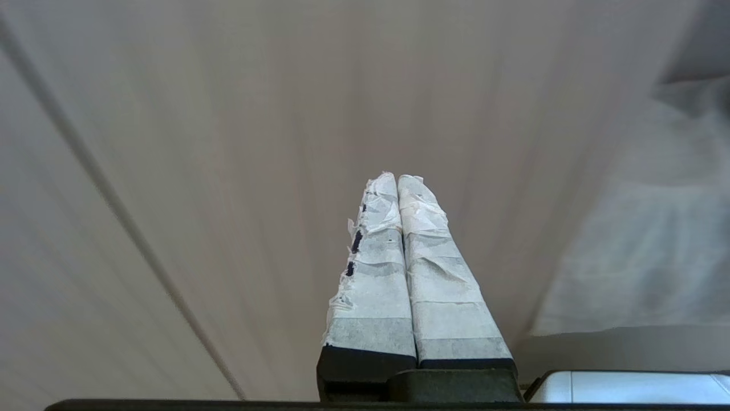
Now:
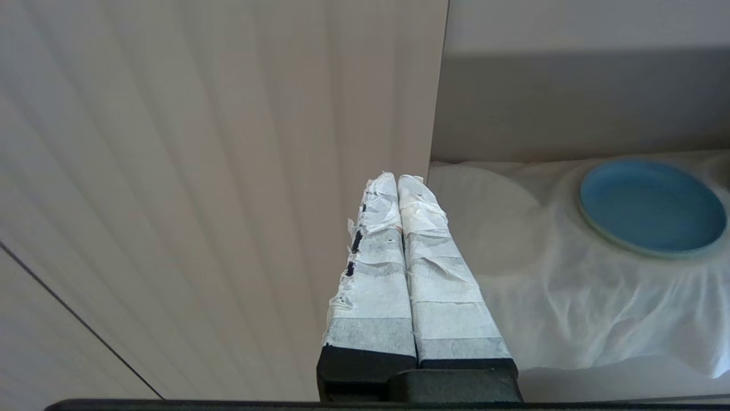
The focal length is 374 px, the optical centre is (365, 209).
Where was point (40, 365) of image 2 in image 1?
[75, 314]
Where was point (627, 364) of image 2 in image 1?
out of view
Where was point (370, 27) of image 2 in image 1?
out of view
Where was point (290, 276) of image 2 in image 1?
[451, 159]
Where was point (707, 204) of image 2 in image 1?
out of view
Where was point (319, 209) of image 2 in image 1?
[542, 23]
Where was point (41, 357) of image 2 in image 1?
[78, 302]
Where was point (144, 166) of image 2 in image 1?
out of view
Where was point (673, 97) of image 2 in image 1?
out of view
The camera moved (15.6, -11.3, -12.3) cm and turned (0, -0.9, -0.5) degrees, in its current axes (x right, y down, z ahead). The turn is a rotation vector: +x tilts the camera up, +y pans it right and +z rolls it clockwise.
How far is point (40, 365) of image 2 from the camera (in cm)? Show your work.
In image 1: (75, 314)
Lens distortion: small
With the camera's turn undone = (75, 314) rotated by (0, 0.9, 0.5) degrees = (83, 310)
Disparity in y = 310 - 365 = -55 px
Pixels from centre = 310 - 209 = 101 px
Depth = (focal length · move down - pixels from centre · move ahead) / disparity = (374 · (-11.3) - 101 · (-12.3)) / (-55) = (-4226.2 - (-1242.3)) / (-55) = -2983.9 / (-55) = 54.3 cm
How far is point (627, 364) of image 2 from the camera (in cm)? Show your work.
In image 1: out of view, so can't triangulate
Depth ≈ 61.5 cm
